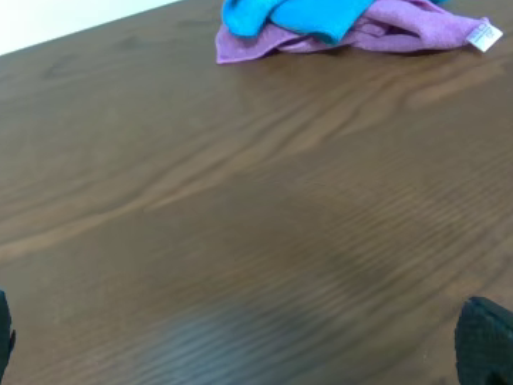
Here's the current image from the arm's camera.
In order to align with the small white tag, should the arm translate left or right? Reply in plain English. Right!
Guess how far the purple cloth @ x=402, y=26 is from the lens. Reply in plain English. I'd say 0.41 metres.
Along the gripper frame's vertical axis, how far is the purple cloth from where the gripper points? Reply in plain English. Estimate: 0.01 metres up.
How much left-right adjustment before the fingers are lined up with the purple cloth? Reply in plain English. About 0.15 metres right.
